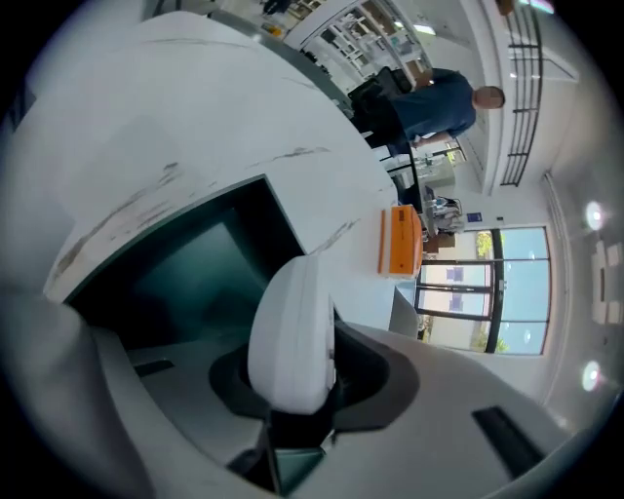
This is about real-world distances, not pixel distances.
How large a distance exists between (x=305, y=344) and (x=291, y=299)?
2.5cm

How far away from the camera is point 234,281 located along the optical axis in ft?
0.374

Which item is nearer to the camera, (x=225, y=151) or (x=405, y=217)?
(x=225, y=151)

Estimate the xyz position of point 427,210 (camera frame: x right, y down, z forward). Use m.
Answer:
(1.089, -0.386, 1.205)

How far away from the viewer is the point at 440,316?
9.502 feet

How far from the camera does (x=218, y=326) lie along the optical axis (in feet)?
0.331

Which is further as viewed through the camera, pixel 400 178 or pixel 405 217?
pixel 400 178

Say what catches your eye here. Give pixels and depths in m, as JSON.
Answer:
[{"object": "dark green container", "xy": [185, 269], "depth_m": 0.089}, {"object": "white remote control", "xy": [290, 327], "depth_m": 0.069}]

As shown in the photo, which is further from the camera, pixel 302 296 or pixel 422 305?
pixel 422 305

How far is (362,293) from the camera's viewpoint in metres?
0.246

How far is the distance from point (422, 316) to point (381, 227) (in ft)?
14.301

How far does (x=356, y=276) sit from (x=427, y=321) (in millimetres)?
4430

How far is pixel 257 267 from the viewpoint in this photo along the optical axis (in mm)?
128

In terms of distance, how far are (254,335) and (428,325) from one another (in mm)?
4606

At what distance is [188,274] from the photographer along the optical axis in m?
0.090

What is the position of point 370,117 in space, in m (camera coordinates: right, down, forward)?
(0.523, -1.248, 1.062)

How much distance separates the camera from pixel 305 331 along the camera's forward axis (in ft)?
0.224

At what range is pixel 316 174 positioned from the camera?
0.187 m
